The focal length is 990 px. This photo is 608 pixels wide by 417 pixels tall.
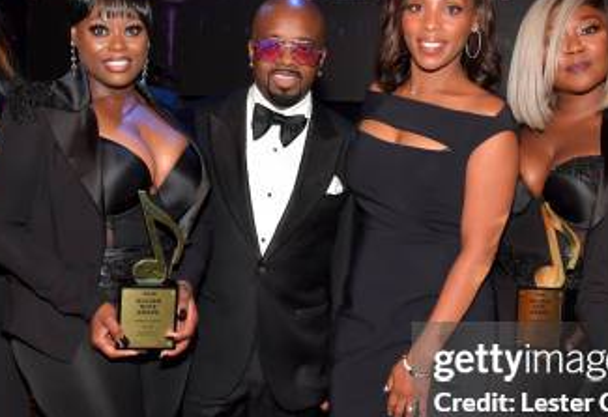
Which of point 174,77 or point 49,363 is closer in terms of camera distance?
point 49,363

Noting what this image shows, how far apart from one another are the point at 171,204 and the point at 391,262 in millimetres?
619

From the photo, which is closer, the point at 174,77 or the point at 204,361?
the point at 204,361

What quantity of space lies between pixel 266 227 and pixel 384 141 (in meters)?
0.45

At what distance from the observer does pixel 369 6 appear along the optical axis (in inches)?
217

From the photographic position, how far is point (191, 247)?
2.78 metres

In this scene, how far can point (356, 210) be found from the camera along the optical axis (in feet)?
9.24

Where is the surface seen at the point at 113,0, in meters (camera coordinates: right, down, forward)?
(-0.50, -0.54, 2.62)

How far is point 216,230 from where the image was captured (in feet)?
9.56

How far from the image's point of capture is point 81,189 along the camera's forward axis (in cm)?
253

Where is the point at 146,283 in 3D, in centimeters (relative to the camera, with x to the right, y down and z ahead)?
(-39, 18, 243)

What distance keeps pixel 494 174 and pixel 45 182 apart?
115cm

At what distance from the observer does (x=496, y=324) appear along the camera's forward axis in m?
2.73

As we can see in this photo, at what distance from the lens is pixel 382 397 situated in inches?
107

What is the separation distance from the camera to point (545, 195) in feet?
9.16

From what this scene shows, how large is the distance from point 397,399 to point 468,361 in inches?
8.8

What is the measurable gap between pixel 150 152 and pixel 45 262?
1.40 ft

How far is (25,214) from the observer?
2.55 meters

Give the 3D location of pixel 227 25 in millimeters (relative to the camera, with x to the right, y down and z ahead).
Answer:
(-426, -1018, 5555)

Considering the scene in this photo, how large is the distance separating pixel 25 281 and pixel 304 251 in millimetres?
800

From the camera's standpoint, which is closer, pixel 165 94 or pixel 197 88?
pixel 165 94
